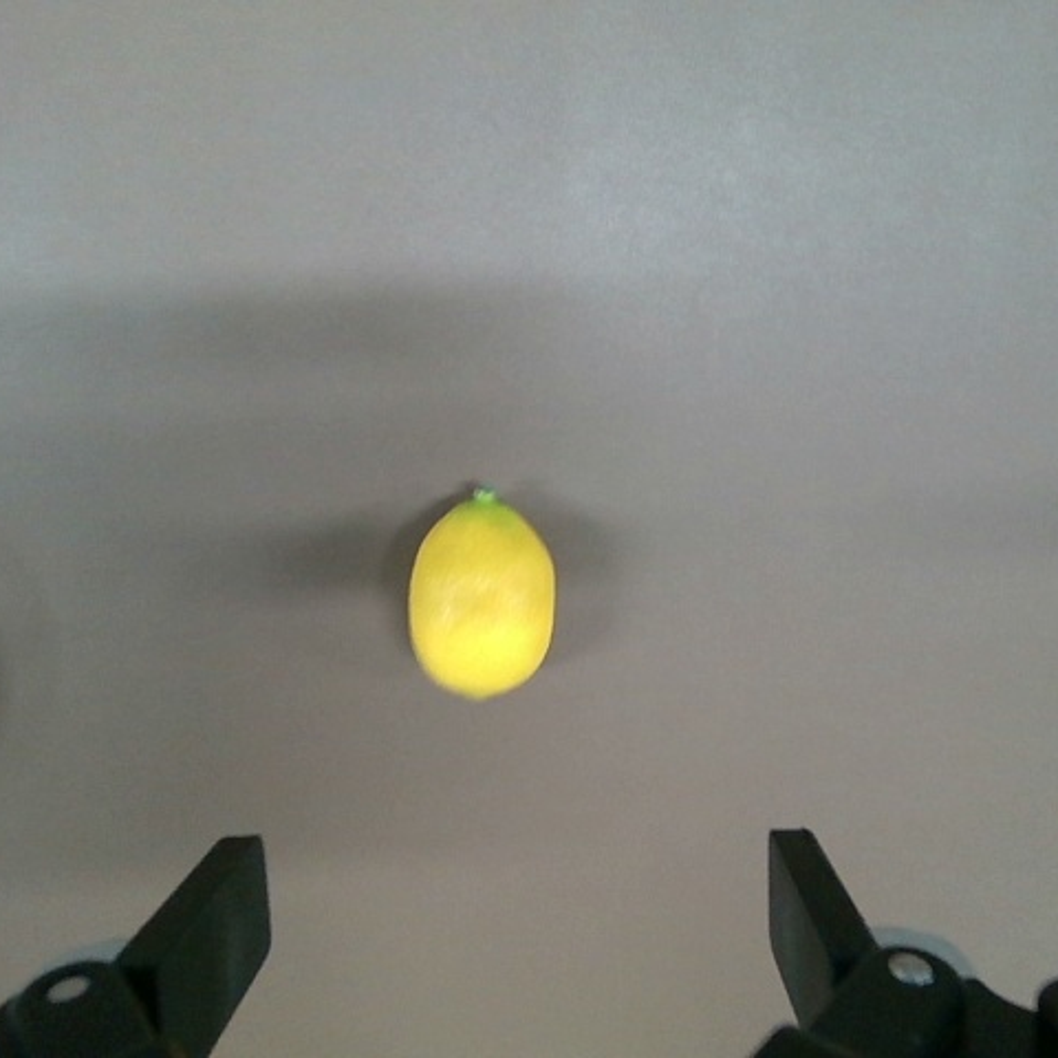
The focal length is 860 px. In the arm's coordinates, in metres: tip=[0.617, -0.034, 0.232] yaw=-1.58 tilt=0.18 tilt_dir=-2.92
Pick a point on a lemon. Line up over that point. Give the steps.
Lemon: pixel (486, 574)
Going straight down, the gripper lands at: (524, 547)
Gap right in the picture ~ -0.016 m
Gap up in the picture ~ -0.007 m
Picture right, in the arm's axes = (cos(yaw), sin(yaw)) = (cos(-1.58), sin(-1.58)) = (-0.009, -1.000)
Picture up, in the arm's axes = (-sin(yaw), cos(yaw)) = (1.000, -0.009)
Move = gap right * picture right + gap up * picture up = -0.016 * (-0.009, -1.000) + (-0.007) * (1.000, -0.009) = (-0.007, 0.016) m
Goal = tip + move = (0.617, -0.034) + (-0.007, 0.016) = (0.610, -0.018) m
Length of the move = sqrt((-0.007)**2 + 0.016**2) = 0.017 m
Lined up to begin with (within 0.02 m)? 0.017 < 0.02, so yes
